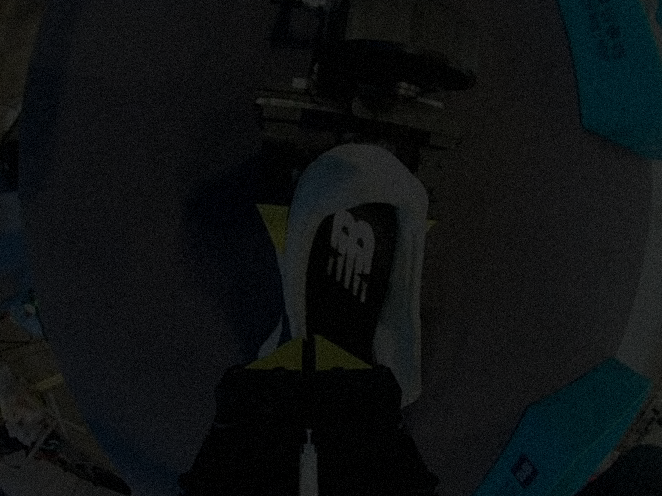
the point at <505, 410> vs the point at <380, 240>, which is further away The point at <505, 410> is farther.
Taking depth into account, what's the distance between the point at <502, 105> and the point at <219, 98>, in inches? 10.1 inches
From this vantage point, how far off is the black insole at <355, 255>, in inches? It's roughly 7.7 inches from the lens.
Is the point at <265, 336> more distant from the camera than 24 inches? no
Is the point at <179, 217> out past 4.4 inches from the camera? yes
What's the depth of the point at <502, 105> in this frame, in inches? It's 9.0 inches away.
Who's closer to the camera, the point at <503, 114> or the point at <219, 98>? The point at <219, 98> sits closer.
